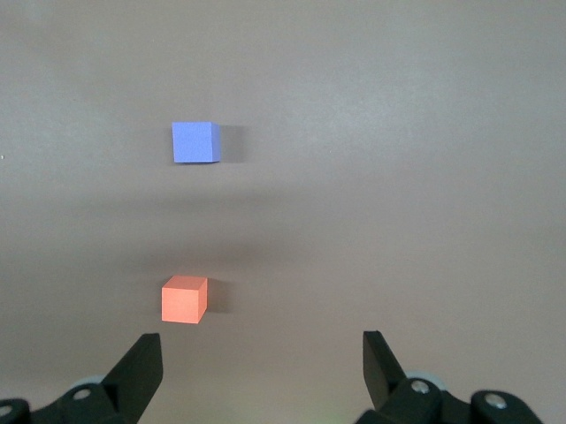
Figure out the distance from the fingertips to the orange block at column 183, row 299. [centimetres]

43.9 centimeters

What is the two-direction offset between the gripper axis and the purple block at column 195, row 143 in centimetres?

left 12.2 centimeters, up 12.4 centimeters

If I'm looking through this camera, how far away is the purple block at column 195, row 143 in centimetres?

51.6 centimeters

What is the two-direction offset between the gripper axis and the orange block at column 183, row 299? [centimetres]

left 15.4 centimeters, down 12.8 centimeters

